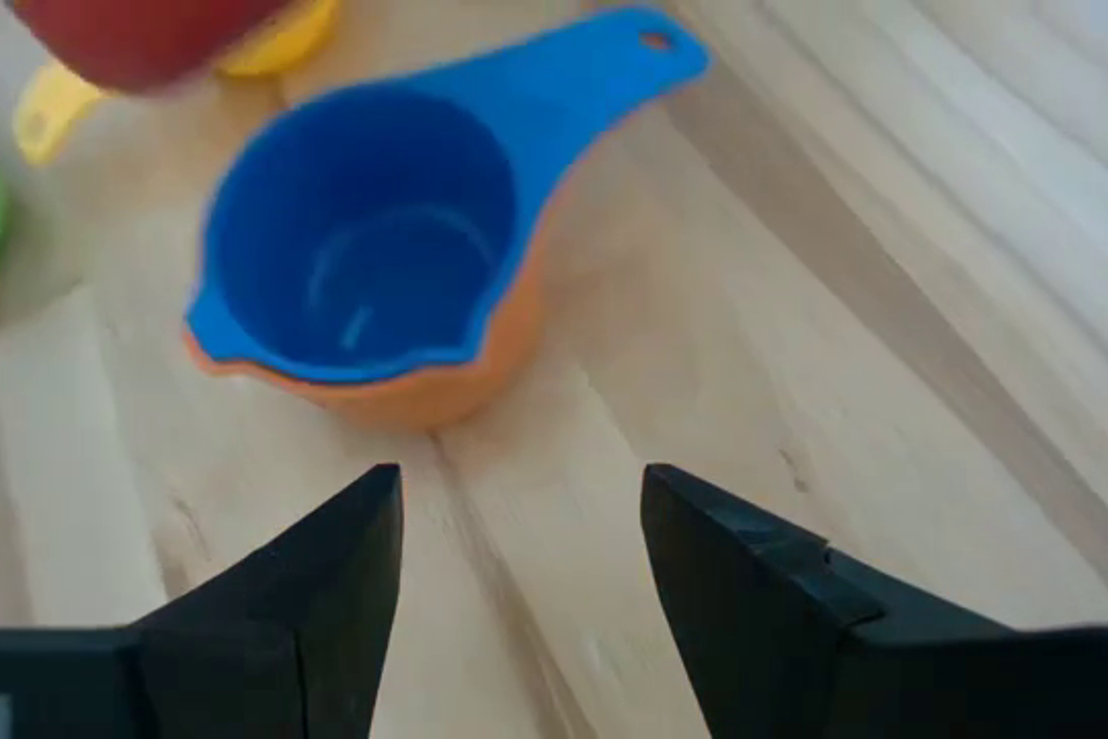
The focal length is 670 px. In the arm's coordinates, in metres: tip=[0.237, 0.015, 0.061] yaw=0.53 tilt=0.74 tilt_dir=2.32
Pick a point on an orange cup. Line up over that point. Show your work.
Orange cup: at (433, 380)
Going straight down, the gripper lands at: (564, 544)
Offset right in the image ≈ -0.026 m
Offset up in the image ≈ 0.034 m
Image right, in the arm's axes = (cos(yaw), sin(yaw)) = (cos(0.53), sin(0.53)) = (0.863, 0.506)
Image up, in the arm's axes = (-sin(yaw), cos(yaw)) = (-0.506, 0.863)
Move = offset right * image right + offset up * image up = -0.026 * (0.863, 0.506) + 0.034 * (-0.506, 0.863) = (-0.040, 0.016) m
Target = tip + move = (0.237, 0.015) + (-0.040, 0.016) = (0.197, 0.031) m
Distance to move = sqrt((-0.040)^2 + 0.016^2) = 0.043 m
Lined up before the move (within 0.02 m)? 0.043 >= 0.02, so no
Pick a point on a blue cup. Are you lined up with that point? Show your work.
Blue cup: at (362, 257)
Going straight down, the gripper lands at: (564, 544)
Offset right in the image ≈ -0.059 m
Offset up in the image ≈ 0.090 m
Image right, in the arm's axes = (cos(yaw), sin(yaw)) = (cos(0.53), sin(0.53)) = (0.863, 0.506)
Image up, in the arm's axes = (-sin(yaw), cos(yaw)) = (-0.506, 0.863)
Move = offset right * image right + offset up * image up = -0.059 * (0.863, 0.506) + 0.090 * (-0.506, 0.863) = (-0.096, 0.048) m
Target = tip + move = (0.237, 0.015) + (-0.096, 0.048) = (0.141, 0.063) m
Distance to move = sqrt((-0.096)^2 + 0.048^2) = 0.107 m
Lined up (within 0.02 m)? 0.107 >= 0.02, so no
